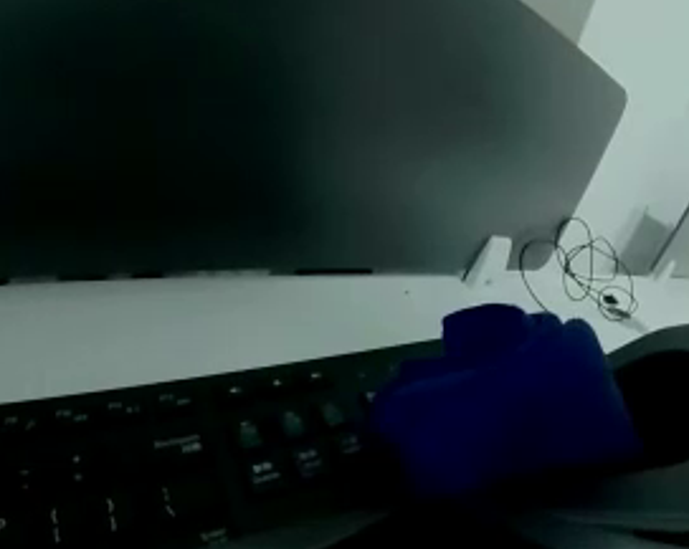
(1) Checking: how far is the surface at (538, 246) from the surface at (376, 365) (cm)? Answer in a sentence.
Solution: Measured point to point, the surface at (538, 246) and the surface at (376, 365) are 31.2cm apart.
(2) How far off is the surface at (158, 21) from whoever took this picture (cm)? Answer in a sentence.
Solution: The distance between the lens and the surface at (158, 21) is 17.8cm.
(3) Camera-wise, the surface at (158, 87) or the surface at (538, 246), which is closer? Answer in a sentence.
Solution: Depth-wise, of the surface at (158, 87) and the surface at (538, 246), the nearer is the surface at (158, 87).
